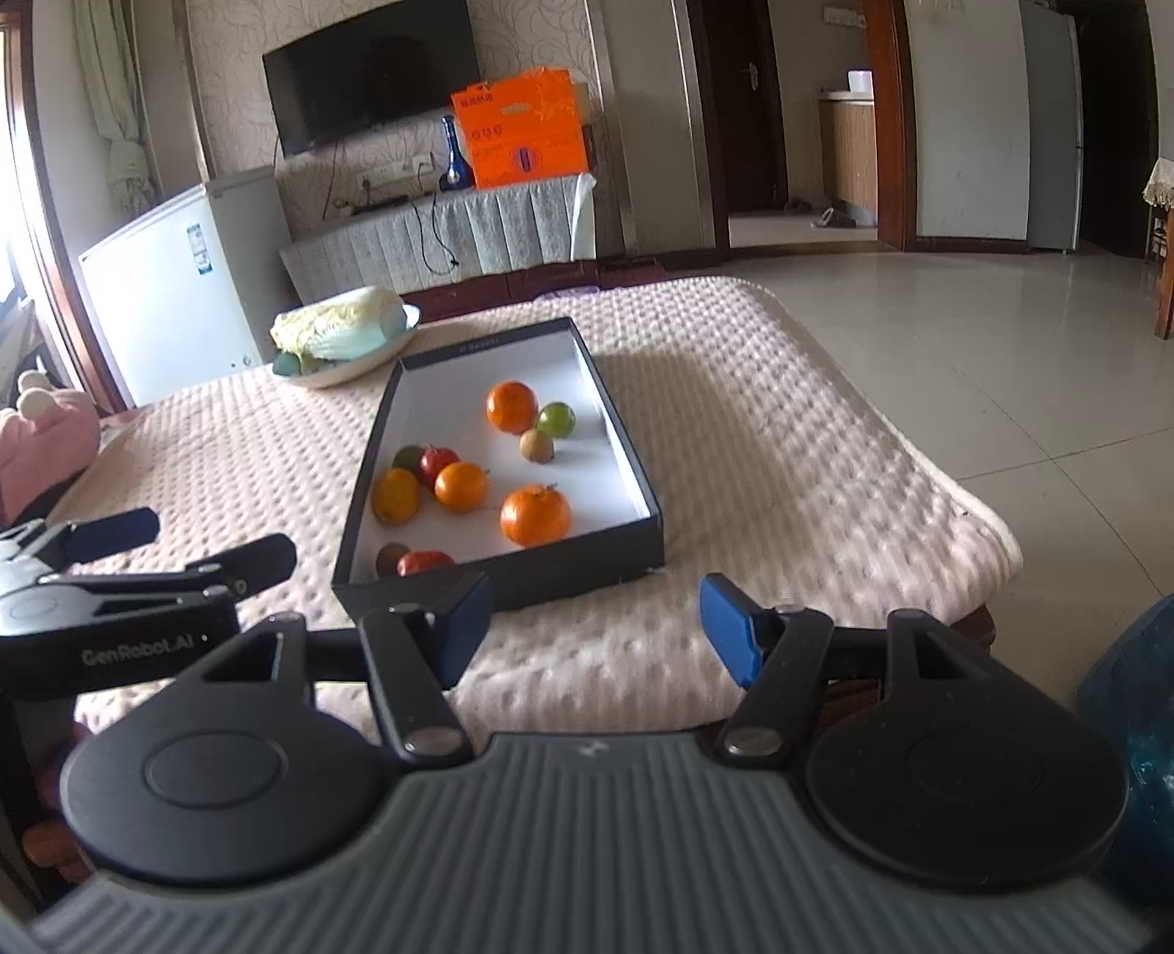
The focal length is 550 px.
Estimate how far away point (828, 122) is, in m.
2.797
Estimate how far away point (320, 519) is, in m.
0.374
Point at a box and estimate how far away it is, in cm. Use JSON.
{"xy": [519, 124], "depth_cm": 157.5}
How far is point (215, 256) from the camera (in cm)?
153.7
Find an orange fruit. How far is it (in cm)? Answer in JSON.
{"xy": [536, 514], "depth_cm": 29.7}
